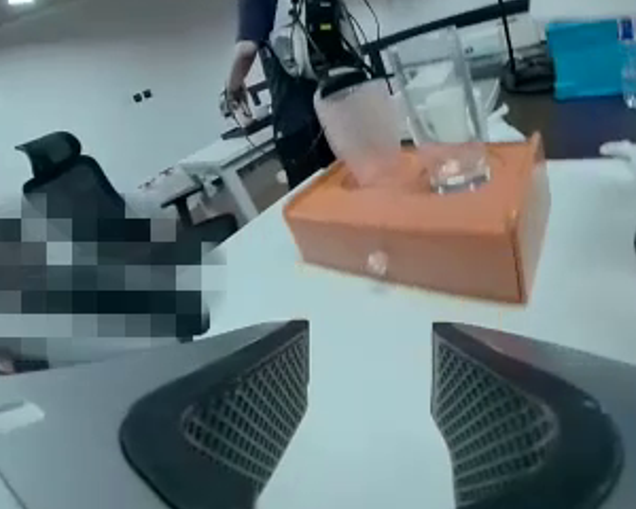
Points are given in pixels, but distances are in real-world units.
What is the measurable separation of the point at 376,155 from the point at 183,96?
3.827m

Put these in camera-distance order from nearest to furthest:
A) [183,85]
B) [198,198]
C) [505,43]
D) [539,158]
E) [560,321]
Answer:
[560,321]
[539,158]
[505,43]
[198,198]
[183,85]

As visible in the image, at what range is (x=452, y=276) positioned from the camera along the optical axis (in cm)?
24.2

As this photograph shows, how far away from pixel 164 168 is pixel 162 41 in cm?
146.8

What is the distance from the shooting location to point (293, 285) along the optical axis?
0.367 metres

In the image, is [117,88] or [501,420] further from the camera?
[117,88]

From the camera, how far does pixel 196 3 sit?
9.864 feet

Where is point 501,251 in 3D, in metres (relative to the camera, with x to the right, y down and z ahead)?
(0.122, 0.003, 0.195)

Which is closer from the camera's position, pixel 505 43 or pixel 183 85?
pixel 505 43

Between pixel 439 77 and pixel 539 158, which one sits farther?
pixel 539 158

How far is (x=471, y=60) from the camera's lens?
78.7 cm

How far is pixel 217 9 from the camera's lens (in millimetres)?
3161

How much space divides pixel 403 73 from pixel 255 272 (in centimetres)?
30.3

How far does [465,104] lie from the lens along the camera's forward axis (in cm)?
21.0

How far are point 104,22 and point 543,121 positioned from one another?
13.503 ft

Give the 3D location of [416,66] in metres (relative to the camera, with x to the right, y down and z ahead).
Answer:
(0.073, -0.140, 0.203)

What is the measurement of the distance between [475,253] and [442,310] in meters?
0.063

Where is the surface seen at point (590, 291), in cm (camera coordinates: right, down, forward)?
(19.8, 4.0, 19.2)

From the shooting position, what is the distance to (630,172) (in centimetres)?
24.2

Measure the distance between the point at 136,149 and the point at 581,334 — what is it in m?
3.916

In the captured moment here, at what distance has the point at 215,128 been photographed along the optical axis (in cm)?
363.0

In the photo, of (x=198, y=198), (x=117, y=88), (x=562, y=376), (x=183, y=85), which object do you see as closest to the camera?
(x=562, y=376)

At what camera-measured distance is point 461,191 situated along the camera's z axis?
24.3 cm
